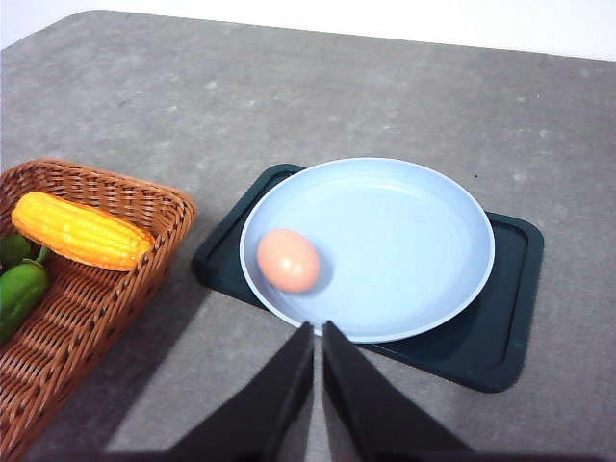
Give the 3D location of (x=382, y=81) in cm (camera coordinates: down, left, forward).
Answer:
(-19.9, -8.9, 58.3)

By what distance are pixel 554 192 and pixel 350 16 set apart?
17.02 inches

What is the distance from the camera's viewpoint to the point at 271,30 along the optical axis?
2.384 feet

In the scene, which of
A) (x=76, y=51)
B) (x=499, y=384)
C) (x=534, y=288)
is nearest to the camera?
(x=499, y=384)

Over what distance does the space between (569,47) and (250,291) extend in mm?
550

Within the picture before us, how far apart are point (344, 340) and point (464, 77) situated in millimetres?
551

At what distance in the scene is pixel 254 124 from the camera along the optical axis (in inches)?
20.93

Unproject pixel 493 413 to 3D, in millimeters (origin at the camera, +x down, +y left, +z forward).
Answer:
(116, -112, 278)

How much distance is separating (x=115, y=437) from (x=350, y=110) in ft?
1.37

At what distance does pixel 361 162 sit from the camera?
1.366 ft

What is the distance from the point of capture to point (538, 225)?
38.5 cm

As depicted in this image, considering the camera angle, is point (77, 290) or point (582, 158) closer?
point (77, 290)

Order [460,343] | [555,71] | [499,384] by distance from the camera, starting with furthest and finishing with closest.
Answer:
[555,71]
[460,343]
[499,384]

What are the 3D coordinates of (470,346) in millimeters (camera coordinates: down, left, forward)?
(82, -107, 305)

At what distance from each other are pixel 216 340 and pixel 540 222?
294mm

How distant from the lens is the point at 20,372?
0.31 metres

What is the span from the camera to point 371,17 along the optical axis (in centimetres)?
66.6

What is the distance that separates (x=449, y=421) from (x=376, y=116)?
14.09 inches

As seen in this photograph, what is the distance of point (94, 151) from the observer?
0.52 meters

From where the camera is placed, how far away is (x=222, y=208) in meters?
0.43

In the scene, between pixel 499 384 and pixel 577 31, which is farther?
pixel 577 31

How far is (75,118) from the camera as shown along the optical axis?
1.876 ft

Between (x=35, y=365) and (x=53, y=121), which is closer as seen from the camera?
(x=35, y=365)
